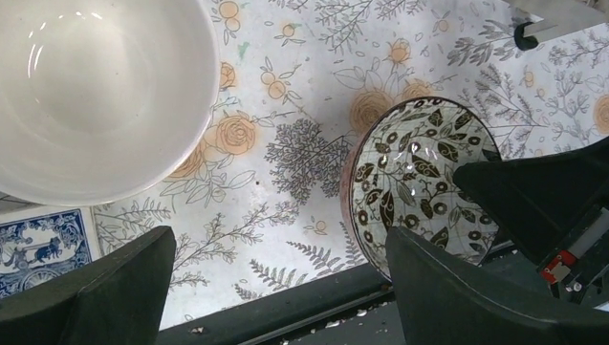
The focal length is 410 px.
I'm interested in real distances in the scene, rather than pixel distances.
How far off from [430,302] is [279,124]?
0.650 feet

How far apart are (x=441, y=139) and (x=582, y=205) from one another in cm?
9.4

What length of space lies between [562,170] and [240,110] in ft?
0.64

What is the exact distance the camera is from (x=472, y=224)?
0.947 ft

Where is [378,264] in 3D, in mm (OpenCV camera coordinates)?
(47, 59, 265)

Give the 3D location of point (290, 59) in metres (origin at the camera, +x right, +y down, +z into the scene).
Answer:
(-0.010, -0.078, 0.287)

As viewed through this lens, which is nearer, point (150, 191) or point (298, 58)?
point (150, 191)

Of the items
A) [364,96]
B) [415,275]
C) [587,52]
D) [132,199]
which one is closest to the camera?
[415,275]

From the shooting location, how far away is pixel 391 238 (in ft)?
0.48

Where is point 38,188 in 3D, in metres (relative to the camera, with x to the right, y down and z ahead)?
(-0.107, 0.007, 0.160)

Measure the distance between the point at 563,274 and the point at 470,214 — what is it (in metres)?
0.08

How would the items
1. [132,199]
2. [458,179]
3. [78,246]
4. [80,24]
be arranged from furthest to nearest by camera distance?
[458,179] → [132,199] → [78,246] → [80,24]

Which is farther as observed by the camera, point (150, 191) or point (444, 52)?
point (444, 52)

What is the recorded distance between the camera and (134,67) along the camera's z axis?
0.22 m

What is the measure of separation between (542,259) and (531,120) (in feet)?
0.59

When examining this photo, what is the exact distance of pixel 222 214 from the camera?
274mm

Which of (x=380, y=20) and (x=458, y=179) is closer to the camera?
(x=458, y=179)

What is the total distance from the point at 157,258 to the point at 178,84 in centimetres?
10.4

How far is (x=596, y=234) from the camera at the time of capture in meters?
0.21

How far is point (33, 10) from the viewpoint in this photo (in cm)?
18.7

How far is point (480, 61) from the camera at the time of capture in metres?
0.35

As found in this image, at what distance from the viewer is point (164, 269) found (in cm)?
13.3

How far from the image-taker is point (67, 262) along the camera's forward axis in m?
0.22
